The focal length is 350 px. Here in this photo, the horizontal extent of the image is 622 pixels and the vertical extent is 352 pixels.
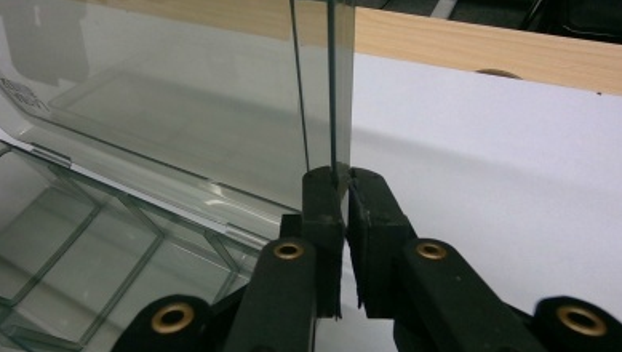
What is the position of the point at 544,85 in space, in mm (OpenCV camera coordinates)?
(150, -58, 222)

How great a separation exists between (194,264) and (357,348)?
0.290ft

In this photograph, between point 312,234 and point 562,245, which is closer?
point 312,234

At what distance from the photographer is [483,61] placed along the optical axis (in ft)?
0.920

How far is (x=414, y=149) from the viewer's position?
8.07 inches

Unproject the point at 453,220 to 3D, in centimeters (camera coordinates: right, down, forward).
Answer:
(7.2, 2.2, 17.7)

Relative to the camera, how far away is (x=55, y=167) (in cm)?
17.4

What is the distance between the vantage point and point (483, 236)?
0.558 ft

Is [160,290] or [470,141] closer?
[160,290]

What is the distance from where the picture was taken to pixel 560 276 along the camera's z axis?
0.156 m

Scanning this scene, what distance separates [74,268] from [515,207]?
232 mm

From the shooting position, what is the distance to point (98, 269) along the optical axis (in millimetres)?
180

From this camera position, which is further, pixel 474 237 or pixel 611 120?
pixel 611 120

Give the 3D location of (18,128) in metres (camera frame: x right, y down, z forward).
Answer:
(-0.212, -0.034, 0.249)

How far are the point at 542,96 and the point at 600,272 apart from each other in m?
0.113

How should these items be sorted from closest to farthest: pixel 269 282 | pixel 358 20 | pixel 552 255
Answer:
pixel 269 282 < pixel 552 255 < pixel 358 20

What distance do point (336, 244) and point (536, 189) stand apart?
0.154 metres

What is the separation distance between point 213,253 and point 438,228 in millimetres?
115

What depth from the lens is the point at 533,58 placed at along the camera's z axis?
0.904 feet

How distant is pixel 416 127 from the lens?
0.215 meters

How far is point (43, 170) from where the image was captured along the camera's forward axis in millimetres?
198

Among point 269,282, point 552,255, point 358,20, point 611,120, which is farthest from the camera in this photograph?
point 358,20
